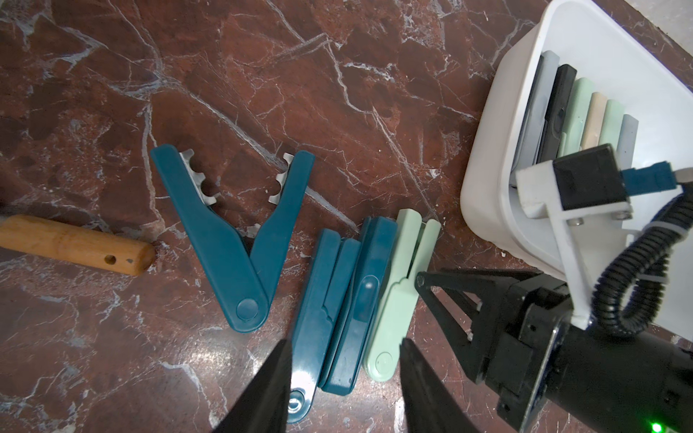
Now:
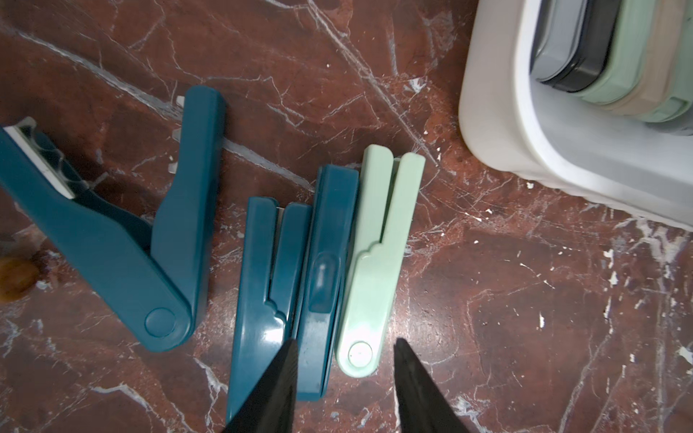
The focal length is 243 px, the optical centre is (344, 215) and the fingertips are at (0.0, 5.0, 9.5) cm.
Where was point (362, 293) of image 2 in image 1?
[391, 314]
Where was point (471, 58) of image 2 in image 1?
[471, 165]
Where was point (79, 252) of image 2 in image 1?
[206, 245]
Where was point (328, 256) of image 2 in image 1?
[373, 279]
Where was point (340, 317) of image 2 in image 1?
[373, 330]
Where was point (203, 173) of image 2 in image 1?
[297, 207]
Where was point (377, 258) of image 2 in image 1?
[404, 289]
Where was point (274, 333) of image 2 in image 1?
[323, 332]
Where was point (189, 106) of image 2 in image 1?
[295, 162]
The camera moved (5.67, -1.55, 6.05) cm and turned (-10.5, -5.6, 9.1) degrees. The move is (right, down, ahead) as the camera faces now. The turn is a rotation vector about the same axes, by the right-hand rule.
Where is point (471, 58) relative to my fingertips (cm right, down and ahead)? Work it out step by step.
Same point in image 1: (471, 165)
Lens distortion: small, but non-square pixels can throw off triangulation
Depth by eye ~ 16.3 cm
Right of the camera ~ 8.5 cm
Down from the camera ~ -9.8 cm
Offset = (right, down, depth) - fingertips = (8.5, -9.8, 16.3) - (0.0, 5.0, 9.5) = (8.5, -14.8, 6.8) cm
Between the fingers? no
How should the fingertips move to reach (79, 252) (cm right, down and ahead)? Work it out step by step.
Same point in image 1: (206, 245)
Lens distortion: small
Corrected for the turn = (206, 245) rotated by (10.5, 5.6, -9.1) degrees = (240, 218)
Parallax in x = 240 - 79 = 161 px
Pixels from centre = 240 - 344 = -104 px
Depth = (focal length * move right - pixels from centre * move ahead) / parallax = (243 * 5.67 - (-104) * 6.05) / 161 = (1377.81 - (-629.2)) / 161 = 2007.01 / 161 = 12.5 cm
Right of the camera = (x - centre x) * depth / focal length = (79 - 344) * 12.5 / 243 = -13.6 cm
Down from the camera = (y - centre y) * depth / focal length = (252 - 215) * 12.5 / 243 = 1.9 cm
Offset = (right, down, depth) - fingertips = (-13.6, 1.9, 12.5) - (0.0, 5.0, 9.5) = (-13.6, -3.1, 3.0) cm
Between the fingers? no
